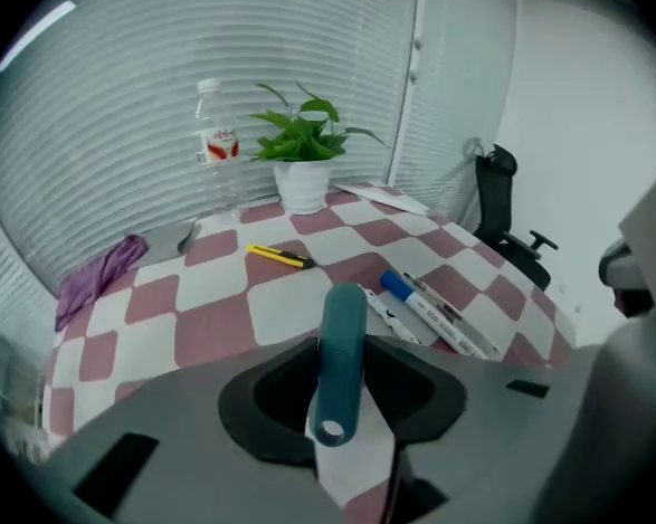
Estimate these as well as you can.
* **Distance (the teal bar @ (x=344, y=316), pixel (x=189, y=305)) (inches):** 6.9
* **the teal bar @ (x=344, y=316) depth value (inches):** 4.4
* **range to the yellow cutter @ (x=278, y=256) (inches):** 8.2
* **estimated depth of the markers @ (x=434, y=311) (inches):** 5.8
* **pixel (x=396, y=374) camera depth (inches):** 2.6
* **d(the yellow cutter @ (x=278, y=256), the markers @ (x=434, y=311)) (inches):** 7.4
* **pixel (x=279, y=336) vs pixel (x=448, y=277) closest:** pixel (x=279, y=336)
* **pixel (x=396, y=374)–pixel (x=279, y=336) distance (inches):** 4.4
